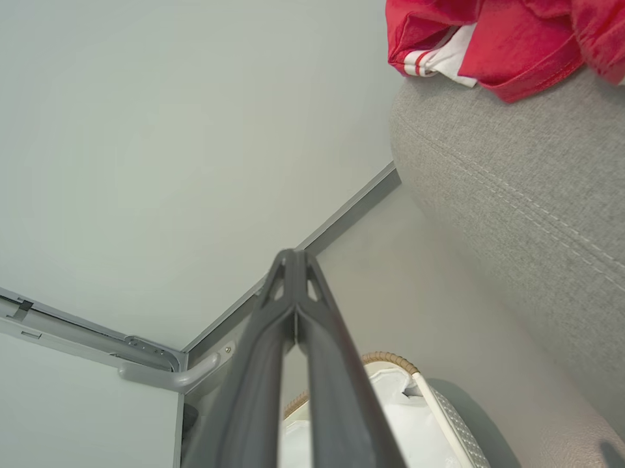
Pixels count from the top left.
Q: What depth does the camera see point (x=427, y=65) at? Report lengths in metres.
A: Depth: 0.266 metres.
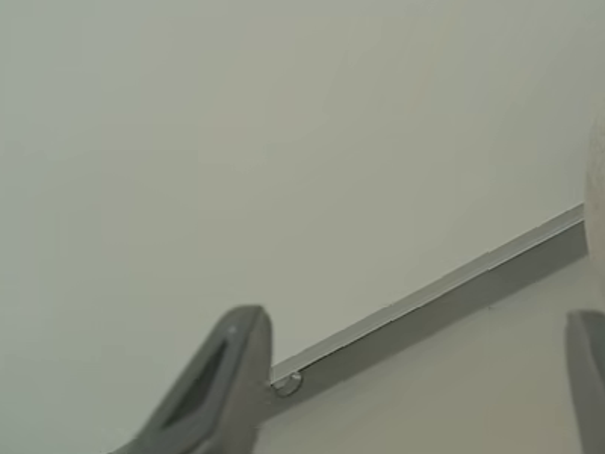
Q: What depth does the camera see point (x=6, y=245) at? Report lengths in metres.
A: Depth: 0.732 metres.
